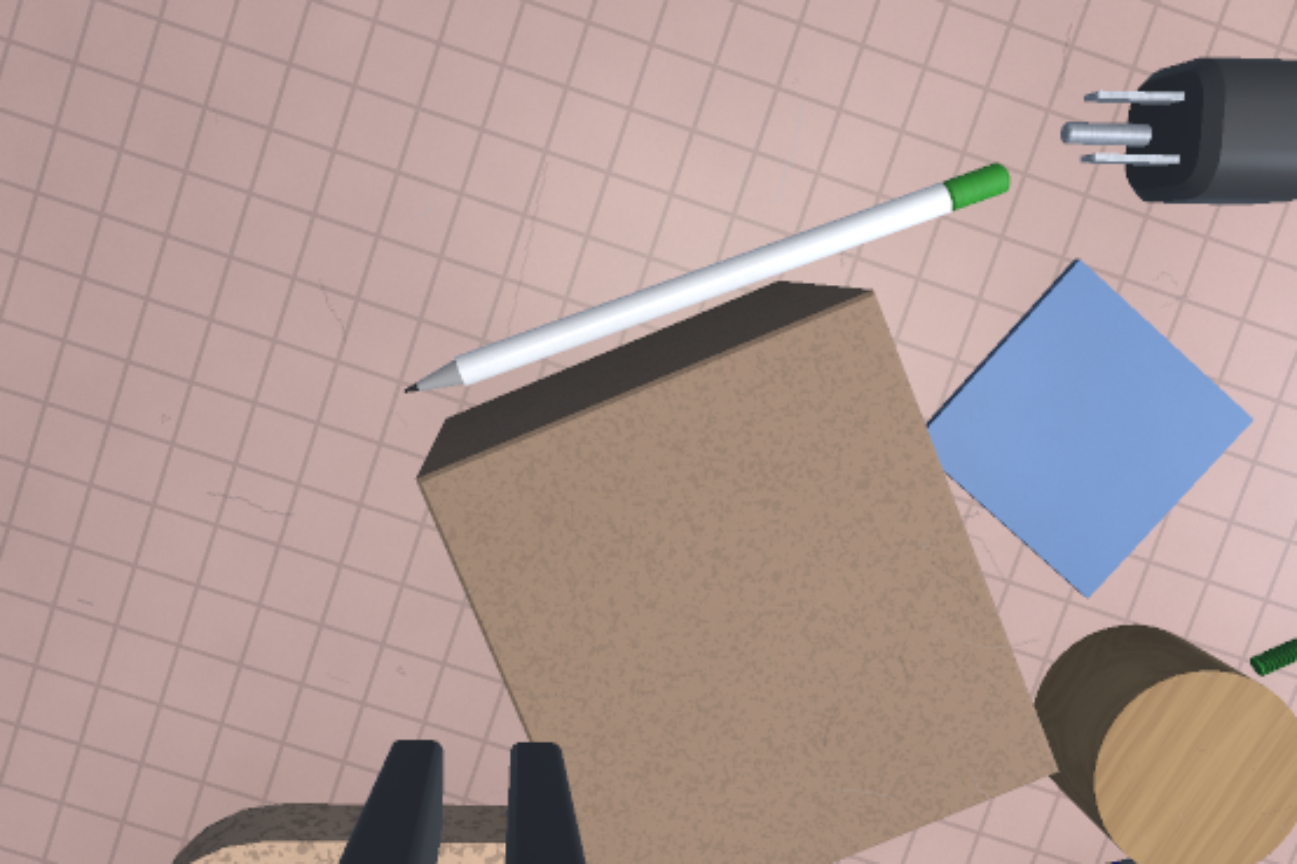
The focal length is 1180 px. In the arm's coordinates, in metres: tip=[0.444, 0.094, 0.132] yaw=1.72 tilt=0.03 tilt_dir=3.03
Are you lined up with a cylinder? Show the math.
Cylinder: at (1174, 752)
Spot straight below the gripper: (499, 548)
Error right in the image: about 0.145 m
Error up in the image: about -0.033 m
Image right, in the arm's axes = (cos(yaw), sin(yaw)) = (cos(1.72), sin(1.72)) = (-0.149, 0.989)
Image up, in the arm's axes = (-sin(yaw), cos(yaw)) = (-0.989, -0.149)
Move = error right * image right + error up * image up = 0.145 * (-0.149, 0.989) + (-0.033) * (-0.989, -0.149) = (0.011, 0.148) m
Target = tip + move = (0.444, 0.094) + (0.011, 0.148) = (0.455, 0.242) m
Distance to move = sqrt(0.011^2 + 0.148^2) = 0.148 m
Lined up (within 0.02 m)? 0.148 >= 0.02, so no
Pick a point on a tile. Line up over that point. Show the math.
Tile: at (1082, 429)
Spot straight below the gripper: (499, 548)
Error right in the image: about 0.134 m
Error up in the image: about 0.032 m
Image right, in the arm's axes = (cos(yaw), sin(yaw)) = (cos(1.72), sin(1.72)) = (-0.149, 0.989)
Image up, in the arm's axes = (-sin(yaw), cos(yaw)) = (-0.989, -0.149)
Move = error right * image right + error up * image up = 0.134 * (-0.149, 0.989) + 0.032 * (-0.989, -0.149) = (-0.052, 0.128) m
Target = tip + move = (0.444, 0.094) + (-0.052, 0.128) = (0.392, 0.222) m
Distance to move = sqrt((-0.052)^2 + 0.128^2) = 0.138 m
Lined up before the move (within 0.02 m)? 0.138 >= 0.02, so no
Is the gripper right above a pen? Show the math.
Pen: at (719, 277)
Spot straight below the gripper: (499, 548)
Error right in the image: about 0.048 m
Error up in the image: about 0.065 m
Image right, in the arm's axes = (cos(yaw), sin(yaw)) = (cos(1.72), sin(1.72)) = (-0.149, 0.989)
Image up, in the arm's axes = (-sin(yaw), cos(yaw)) = (-0.989, -0.149)
Move = error right * image right + error up * image up = 0.048 * (-0.149, 0.989) + 0.065 * (-0.989, -0.149) = (-0.071, 0.038) m
Target = tip + move = (0.444, 0.094) + (-0.071, 0.038) = (0.373, 0.132) m
Distance to move = sqrt((-0.071)^2 + 0.038^2) = 0.081 m
Lined up (within 0.02 m)? 0.081 >= 0.02, so no
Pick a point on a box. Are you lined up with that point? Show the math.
Box: at (733, 600)
Spot straight below the gripper: (499, 548)
Error right in the image: about 0.041 m
Error up in the image: about 0.011 m (as if seen from straight overhead; perspective puts the point's pixel below the landing spot)
Image right, in the arm's axes = (cos(yaw), sin(yaw)) = (cos(1.72), sin(1.72)) = (-0.149, 0.989)
Image up, in the arm's axes = (-sin(yaw), cos(yaw)) = (-0.989, -0.149)
Move = error right * image right + error up * image up = 0.041 * (-0.149, 0.989) + 0.011 * (-0.989, -0.149) = (-0.017, 0.039) m
Target = tip + move = (0.444, 0.094) + (-0.017, 0.039) = (0.427, 0.133) m
Distance to move = sqrt((-0.017)^2 + 0.039^2) = 0.043 m
Lined up (within 0.02 m)? 0.043 >= 0.02, so no
